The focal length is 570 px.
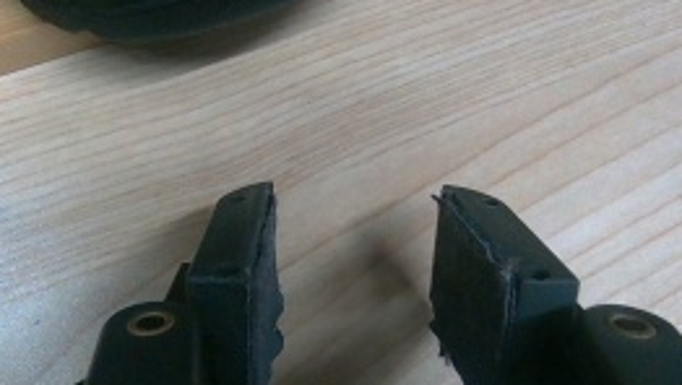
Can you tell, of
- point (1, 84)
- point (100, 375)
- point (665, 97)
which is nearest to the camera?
point (100, 375)

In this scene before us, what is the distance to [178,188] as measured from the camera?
0.114 m

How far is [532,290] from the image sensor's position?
0.233ft

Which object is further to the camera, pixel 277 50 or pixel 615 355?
pixel 277 50

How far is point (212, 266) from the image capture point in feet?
0.231

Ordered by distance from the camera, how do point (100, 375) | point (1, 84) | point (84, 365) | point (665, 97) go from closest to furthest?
point (100, 375) < point (84, 365) < point (1, 84) < point (665, 97)

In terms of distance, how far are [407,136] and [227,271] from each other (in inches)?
2.69

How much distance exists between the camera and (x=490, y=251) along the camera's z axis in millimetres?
77

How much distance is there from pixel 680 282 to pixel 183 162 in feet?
0.353

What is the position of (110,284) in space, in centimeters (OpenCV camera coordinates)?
(-4.4, 1.8, 10.4)

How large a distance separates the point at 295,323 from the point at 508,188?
5.6 cm

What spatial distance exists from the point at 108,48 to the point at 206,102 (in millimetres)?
27

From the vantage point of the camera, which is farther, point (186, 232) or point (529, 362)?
point (186, 232)

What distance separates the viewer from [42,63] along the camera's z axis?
12.1cm

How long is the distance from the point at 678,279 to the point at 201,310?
0.103 meters

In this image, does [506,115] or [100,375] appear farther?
[506,115]

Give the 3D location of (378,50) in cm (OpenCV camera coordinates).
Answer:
(0.9, -3.4, 13.7)

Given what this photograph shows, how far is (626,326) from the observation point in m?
0.070

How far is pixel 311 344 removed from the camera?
10.5 centimetres

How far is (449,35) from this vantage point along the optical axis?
0.465 ft

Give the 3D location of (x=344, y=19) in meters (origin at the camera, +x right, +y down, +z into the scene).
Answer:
(0.001, -0.042, 0.139)

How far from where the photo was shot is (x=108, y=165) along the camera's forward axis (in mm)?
114

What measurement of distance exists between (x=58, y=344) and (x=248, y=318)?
4.9cm
